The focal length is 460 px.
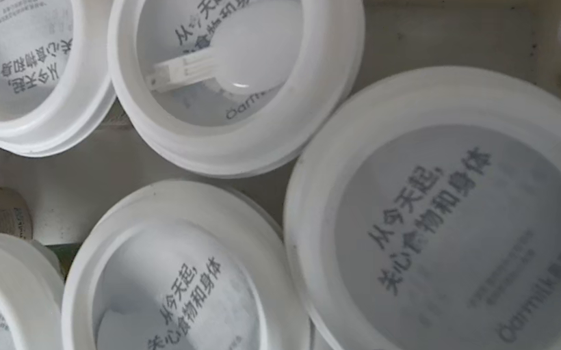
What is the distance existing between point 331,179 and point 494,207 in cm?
3.4

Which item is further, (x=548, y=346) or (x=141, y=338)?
(x=141, y=338)

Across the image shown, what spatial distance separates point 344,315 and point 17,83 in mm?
120

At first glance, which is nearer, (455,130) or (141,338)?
(455,130)

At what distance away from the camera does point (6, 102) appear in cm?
13.8

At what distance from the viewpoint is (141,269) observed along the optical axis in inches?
5.11

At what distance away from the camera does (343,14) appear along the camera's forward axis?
11.3 cm

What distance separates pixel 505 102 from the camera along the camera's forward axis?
0.360 feet

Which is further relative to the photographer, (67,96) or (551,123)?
(67,96)

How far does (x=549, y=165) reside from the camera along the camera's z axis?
0.110 metres

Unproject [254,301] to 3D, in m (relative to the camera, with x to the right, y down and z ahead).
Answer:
(-0.008, 0.029, 0.120)

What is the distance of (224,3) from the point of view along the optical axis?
0.403 feet

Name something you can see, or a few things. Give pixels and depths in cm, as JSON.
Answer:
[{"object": "lid", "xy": [187, 314], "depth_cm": 12.8}]

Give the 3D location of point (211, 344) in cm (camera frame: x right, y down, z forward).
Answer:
(-2.0, 4.1, 12.6)

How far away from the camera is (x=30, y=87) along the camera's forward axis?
0.458ft

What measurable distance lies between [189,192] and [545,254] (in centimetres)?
8.0

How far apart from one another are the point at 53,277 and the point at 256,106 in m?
0.085

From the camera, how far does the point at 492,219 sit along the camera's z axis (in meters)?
0.113
